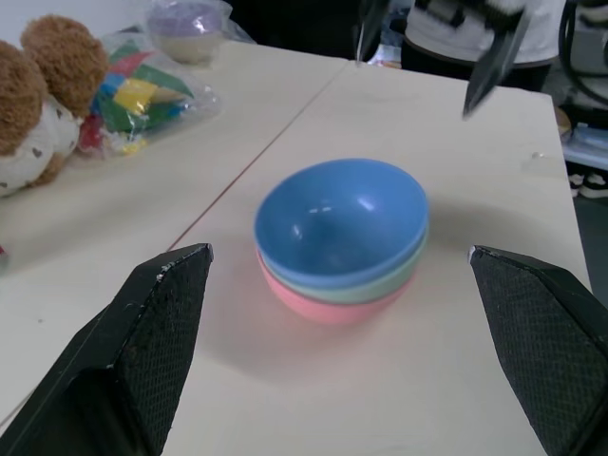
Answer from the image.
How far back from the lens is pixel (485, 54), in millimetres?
Roughly 263 mm.
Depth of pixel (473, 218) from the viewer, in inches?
The depth is 15.2 in.
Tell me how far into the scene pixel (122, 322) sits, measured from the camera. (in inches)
Its depth is about 2.5 in.
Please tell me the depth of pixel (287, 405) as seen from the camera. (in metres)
About 0.244 m.
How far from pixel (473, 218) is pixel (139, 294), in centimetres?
That's roughly 37.8 cm.
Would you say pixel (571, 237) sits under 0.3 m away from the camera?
no
